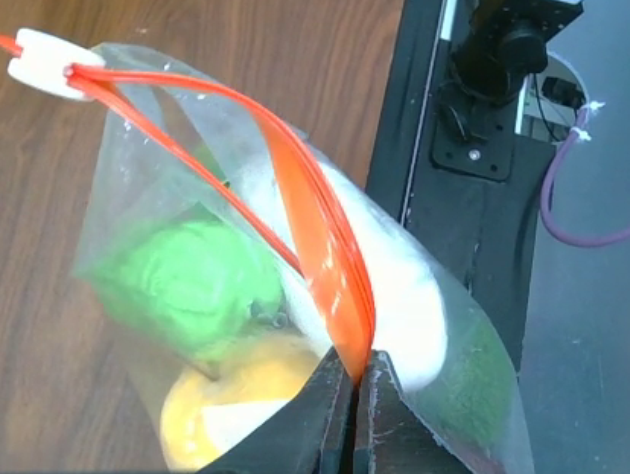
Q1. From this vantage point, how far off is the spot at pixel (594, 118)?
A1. 0.526 metres

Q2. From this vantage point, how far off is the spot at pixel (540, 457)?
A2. 0.425 metres

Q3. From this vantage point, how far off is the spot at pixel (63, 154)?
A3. 0.468 metres

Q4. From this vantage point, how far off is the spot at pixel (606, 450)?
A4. 0.432 metres

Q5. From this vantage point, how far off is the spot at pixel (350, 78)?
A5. 0.518 metres

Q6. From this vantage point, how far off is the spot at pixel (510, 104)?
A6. 0.509 metres

